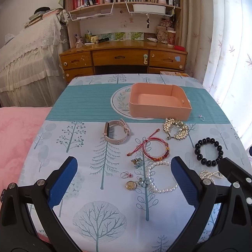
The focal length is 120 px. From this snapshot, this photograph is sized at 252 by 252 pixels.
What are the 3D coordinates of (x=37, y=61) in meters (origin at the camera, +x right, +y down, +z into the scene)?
(-0.872, -0.628, 0.796)

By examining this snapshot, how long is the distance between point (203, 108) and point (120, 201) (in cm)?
38.7

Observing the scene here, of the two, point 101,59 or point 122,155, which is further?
point 101,59

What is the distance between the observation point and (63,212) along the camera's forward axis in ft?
0.529

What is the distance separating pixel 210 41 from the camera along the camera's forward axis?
49.0 cm

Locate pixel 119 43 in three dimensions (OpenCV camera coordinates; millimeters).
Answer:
(-62, -816, 971)

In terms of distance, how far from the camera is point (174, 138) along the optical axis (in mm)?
277

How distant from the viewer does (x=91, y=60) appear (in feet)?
2.966

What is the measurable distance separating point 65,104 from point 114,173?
0.308 m

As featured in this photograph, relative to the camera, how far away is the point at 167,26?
0.912m

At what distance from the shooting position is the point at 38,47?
767mm

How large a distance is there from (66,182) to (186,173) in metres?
0.098

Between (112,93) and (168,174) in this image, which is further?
(112,93)

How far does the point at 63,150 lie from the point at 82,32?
5.016ft

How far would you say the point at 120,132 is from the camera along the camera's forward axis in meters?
0.297

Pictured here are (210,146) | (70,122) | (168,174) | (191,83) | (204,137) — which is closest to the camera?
(168,174)

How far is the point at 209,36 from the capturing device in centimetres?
47.7
